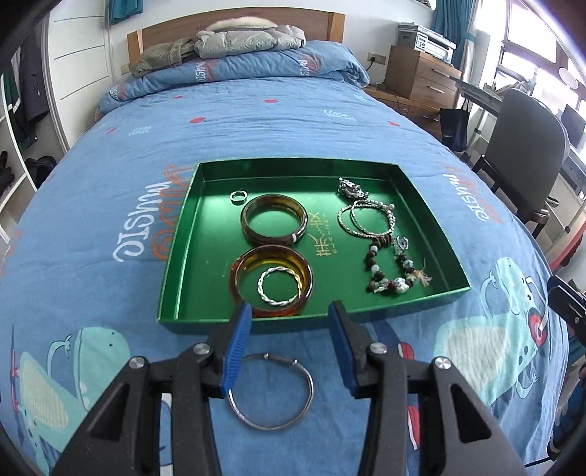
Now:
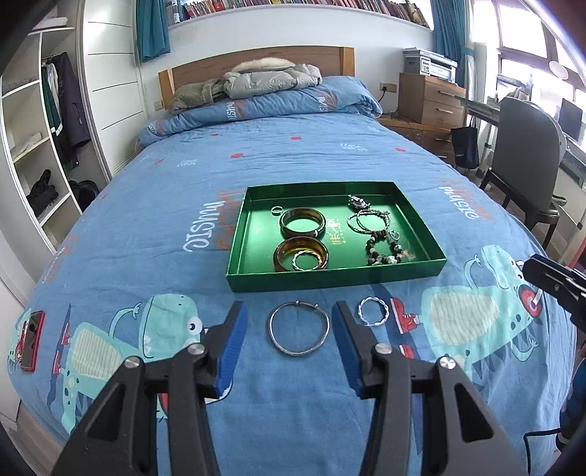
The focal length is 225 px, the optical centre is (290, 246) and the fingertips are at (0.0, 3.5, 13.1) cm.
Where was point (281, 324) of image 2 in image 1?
[245, 388]
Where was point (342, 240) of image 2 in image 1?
[332, 249]
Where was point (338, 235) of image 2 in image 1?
[325, 241]
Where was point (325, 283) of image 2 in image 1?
[307, 324]
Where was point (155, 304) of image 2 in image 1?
[84, 340]
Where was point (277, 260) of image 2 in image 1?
[235, 287]
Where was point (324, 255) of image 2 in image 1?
[306, 277]
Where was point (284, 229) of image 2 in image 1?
[248, 231]
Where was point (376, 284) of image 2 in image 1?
[379, 321]
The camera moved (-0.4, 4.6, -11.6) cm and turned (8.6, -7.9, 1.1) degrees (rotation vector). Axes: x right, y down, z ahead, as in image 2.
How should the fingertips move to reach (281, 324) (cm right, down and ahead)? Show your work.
In image 1: (245, 388)
Lens distortion: too large to triangulate
Depth ≈ 25.5 cm
Right of the camera ≈ -1.0 cm
Down from the camera ≈ 9.2 cm
From the fingertips = (right, down, depth) − fingertips = (-1.0, 9.2, 25.5) − (0.0, 3.5, 13.1) = (-1.0, 5.7, 12.4) cm
Between the fingers? no
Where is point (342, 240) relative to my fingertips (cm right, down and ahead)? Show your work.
In image 1: (332, 249)
Lens distortion: small
Without the rotation = (332, 249) rotated by (-8.6, 7.9, -1.1) degrees = (366, 283)
Shift in y = 283 − 240 = 43 px
Pixels from centre = 283 − 246 = 37 px
Depth = (focal length × move down − pixels from centre × move ahead) ÷ shift = (225 × 4.6 − 37 × (-11.6)) ÷ 43 = (1035 − (-429.2)) ÷ 43 = 1464.2 ÷ 43 = 34.1 cm
Right of the camera ≈ 8.1 cm
Down from the camera ≈ -1.0 cm
From the fingertips = (right, down, depth) − fingertips = (8.1, -1.0, 34.1) − (0.0, 3.5, 13.1) = (8.1, -4.5, 21.0) cm
Between the fingers? no
